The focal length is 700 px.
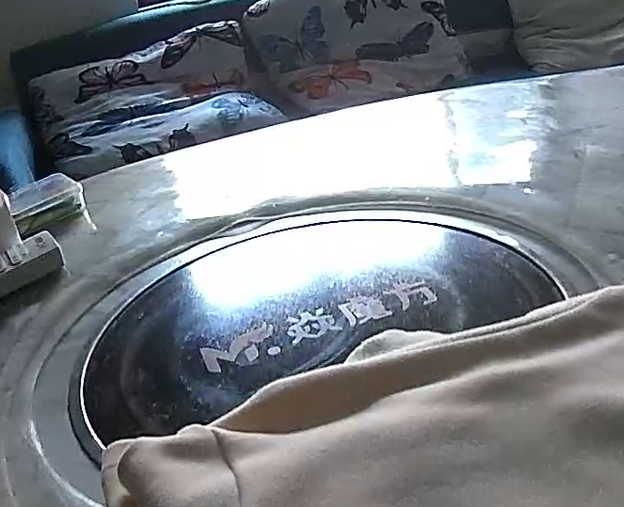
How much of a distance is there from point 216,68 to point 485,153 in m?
1.563

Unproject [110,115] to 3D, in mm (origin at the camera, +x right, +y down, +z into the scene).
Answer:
(-533, -384, 1799)

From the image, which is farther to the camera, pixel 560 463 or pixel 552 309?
pixel 552 309

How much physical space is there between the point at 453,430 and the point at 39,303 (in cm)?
27.8

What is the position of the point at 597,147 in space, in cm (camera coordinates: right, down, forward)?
(20.9, -8.7, 49.4)

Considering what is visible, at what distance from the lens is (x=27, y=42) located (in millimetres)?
1946

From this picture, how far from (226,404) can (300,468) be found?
0.085 m

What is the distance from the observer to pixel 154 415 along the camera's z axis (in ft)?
0.924

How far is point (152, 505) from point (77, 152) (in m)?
1.631

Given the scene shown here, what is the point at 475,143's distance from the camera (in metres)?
0.521

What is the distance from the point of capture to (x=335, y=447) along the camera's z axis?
8.07 inches

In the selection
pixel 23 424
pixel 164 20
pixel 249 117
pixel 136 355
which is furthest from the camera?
pixel 164 20

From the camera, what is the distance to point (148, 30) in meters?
1.947

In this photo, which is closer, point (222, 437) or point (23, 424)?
point (222, 437)

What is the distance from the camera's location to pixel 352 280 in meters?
0.353

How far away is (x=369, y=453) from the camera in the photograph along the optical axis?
201 millimetres

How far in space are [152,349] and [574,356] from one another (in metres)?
0.195

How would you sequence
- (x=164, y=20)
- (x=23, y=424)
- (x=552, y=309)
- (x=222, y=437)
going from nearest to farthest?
(x=222, y=437)
(x=552, y=309)
(x=23, y=424)
(x=164, y=20)

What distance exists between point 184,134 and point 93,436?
151.1 centimetres

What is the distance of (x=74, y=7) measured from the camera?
1.966 meters

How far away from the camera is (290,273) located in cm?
37.3

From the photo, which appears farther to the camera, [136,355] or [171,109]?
[171,109]

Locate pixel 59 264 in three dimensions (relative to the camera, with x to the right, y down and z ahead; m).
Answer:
(-0.157, 0.002, 0.421)
